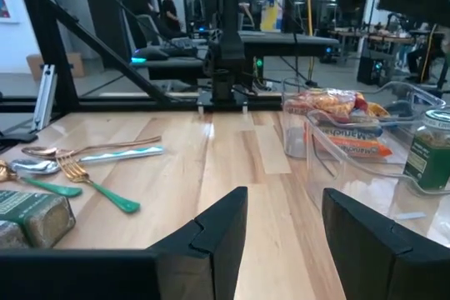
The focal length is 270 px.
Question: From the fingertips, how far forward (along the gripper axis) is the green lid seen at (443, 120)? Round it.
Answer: approximately 8 inches

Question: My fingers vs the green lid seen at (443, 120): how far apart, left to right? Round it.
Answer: 8 inches to the right

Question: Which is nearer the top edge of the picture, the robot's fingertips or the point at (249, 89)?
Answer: the point at (249, 89)

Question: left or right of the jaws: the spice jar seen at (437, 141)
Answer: right

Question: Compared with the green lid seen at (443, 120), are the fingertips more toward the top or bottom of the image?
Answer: bottom

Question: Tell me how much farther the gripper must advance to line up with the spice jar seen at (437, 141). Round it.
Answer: approximately 8 inches

